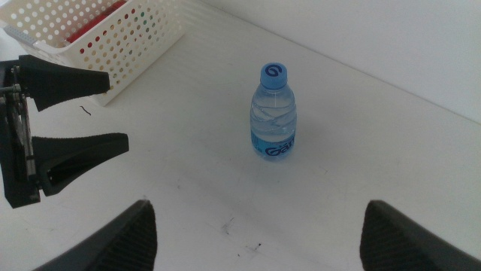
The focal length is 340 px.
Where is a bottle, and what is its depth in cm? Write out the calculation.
Pixel: (273, 105)
Edge pixels: (250, 111), (295, 111)
Span in pixels = 295 - 250 = 45 px
Real span ≈ 5.9 cm
Distance = focal length * real span / span in pixels = 340 * 5.9 / 45 = 44.6 cm
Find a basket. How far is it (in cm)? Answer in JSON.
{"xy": [121, 46], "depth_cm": 56.6}
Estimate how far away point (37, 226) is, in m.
0.477
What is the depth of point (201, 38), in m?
0.694
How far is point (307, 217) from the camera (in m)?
0.463
